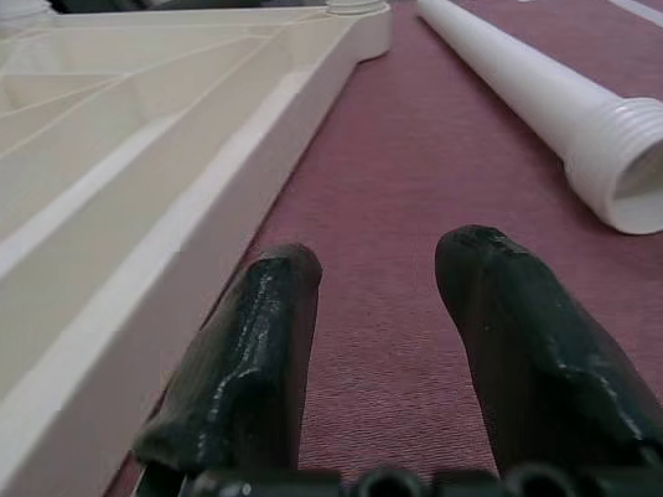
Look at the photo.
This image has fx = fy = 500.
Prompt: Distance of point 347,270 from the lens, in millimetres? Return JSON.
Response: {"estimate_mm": 207}

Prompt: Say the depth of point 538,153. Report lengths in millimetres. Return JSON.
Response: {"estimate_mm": 266}

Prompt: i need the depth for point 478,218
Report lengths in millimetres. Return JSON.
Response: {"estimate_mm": 224}

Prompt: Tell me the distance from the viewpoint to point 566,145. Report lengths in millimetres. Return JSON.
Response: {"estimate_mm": 221}

